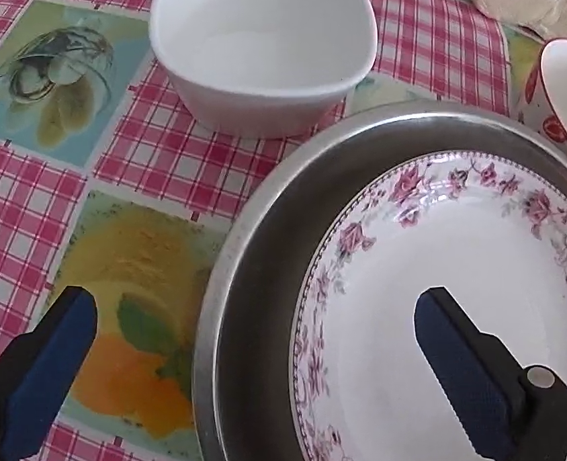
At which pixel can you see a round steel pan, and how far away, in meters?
[247, 272], 0.140 meters

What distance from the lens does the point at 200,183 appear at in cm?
21.1

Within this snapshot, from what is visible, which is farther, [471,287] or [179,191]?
[179,191]

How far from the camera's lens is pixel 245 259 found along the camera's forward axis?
141mm

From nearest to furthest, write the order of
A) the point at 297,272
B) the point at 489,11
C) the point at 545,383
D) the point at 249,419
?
1. the point at 545,383
2. the point at 249,419
3. the point at 297,272
4. the point at 489,11

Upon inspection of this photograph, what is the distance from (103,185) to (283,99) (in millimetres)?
107

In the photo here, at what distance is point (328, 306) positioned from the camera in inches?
6.32

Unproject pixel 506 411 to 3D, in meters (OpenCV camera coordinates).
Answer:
(0.045, 0.037, 0.068)

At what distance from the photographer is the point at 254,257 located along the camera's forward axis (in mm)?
143

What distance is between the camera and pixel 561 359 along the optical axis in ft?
0.57

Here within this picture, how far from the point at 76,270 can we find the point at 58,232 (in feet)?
0.08

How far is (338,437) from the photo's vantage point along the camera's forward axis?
14.6 centimetres

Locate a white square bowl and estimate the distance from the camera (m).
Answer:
(261, 37), 0.243 m

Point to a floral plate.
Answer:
[469, 306]

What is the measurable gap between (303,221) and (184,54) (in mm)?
130

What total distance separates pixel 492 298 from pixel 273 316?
0.12 meters

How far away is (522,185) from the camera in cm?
18.2

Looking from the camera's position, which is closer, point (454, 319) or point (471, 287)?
point (454, 319)

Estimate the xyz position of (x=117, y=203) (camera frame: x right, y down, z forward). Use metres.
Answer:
(-0.085, -0.012, 0.200)

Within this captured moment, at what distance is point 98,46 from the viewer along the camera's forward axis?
0.752 ft
